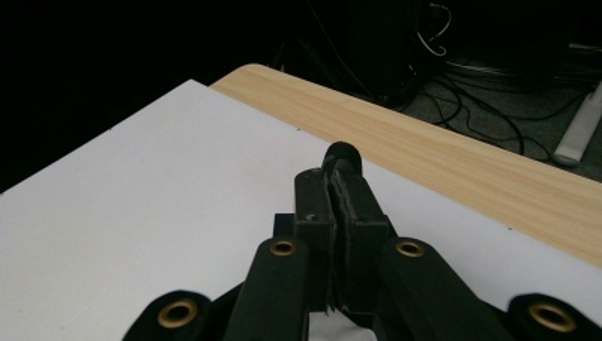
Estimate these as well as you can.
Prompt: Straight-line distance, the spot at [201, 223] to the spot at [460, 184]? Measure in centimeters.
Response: approximately 22.4 cm

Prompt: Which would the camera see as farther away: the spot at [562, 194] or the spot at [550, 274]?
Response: the spot at [562, 194]

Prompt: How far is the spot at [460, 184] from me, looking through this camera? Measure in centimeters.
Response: approximately 28.7 cm

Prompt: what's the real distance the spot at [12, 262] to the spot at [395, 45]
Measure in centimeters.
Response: approximately 120.3 cm

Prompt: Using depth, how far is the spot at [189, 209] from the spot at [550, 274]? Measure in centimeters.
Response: approximately 26.4 cm

